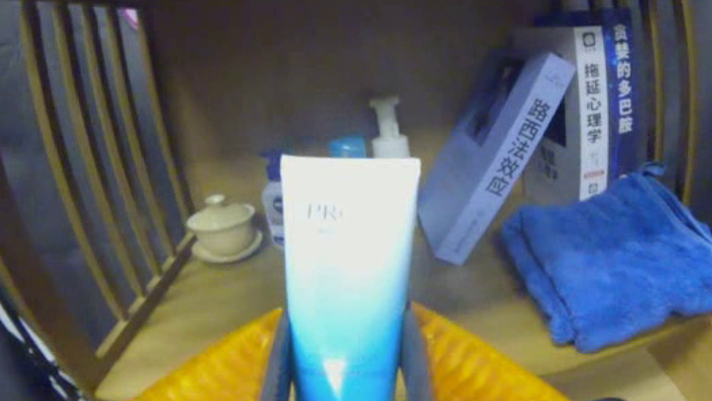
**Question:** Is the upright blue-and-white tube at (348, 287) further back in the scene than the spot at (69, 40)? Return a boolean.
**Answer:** False

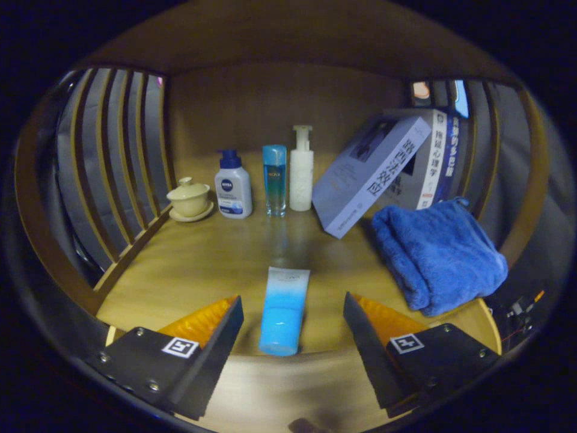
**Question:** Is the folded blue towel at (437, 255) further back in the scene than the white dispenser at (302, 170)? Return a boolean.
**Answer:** False

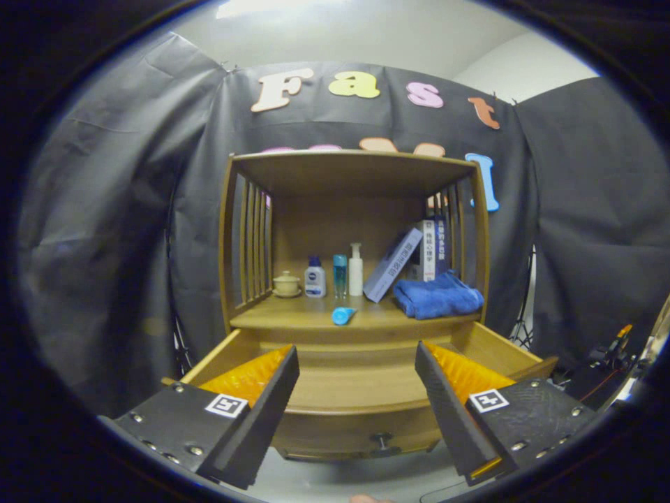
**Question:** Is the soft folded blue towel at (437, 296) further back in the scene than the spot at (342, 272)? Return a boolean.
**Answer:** False

